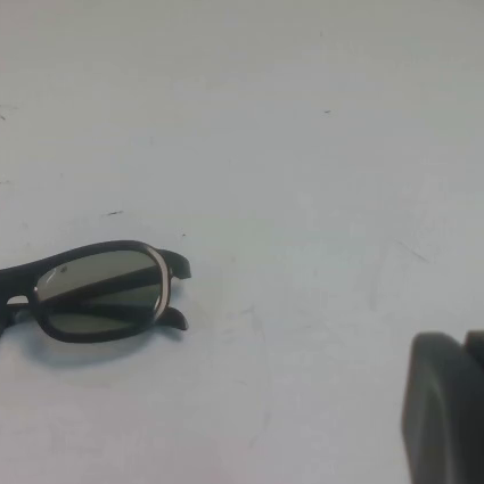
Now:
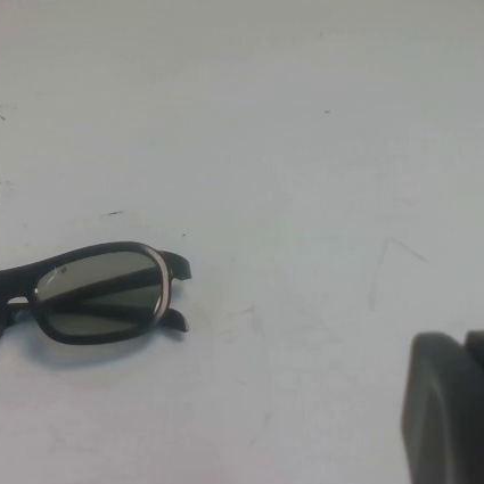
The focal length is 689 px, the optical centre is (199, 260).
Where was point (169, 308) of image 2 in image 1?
[168, 306]
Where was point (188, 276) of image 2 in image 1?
[188, 275]
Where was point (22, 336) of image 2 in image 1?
[22, 336]
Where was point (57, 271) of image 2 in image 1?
[57, 270]
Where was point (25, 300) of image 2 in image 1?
[25, 299]
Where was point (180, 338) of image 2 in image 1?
[180, 337]
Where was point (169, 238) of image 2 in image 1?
[169, 238]
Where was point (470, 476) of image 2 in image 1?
on the gripper
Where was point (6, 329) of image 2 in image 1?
[5, 329]
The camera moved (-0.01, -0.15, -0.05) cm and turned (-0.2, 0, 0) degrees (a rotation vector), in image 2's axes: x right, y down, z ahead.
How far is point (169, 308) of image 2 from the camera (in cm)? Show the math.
In image 1: (168, 306)
Lens distortion: small
Corrected for the turn = (168, 306) rotated by (0.2, 0, 0) degrees = (168, 304)
Disparity in y = 304 - 308 = -4 px, too small to triangulate
Depth by eye: about 33.1 cm
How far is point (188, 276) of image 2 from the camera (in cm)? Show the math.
In image 1: (188, 275)
Lens distortion: small
Corrected for the turn = (188, 275) rotated by (0.2, 0, 0) degrees = (188, 273)
Disparity in y = 273 - 276 = -3 px, too small to triangulate
Depth by eye: about 35.2 cm
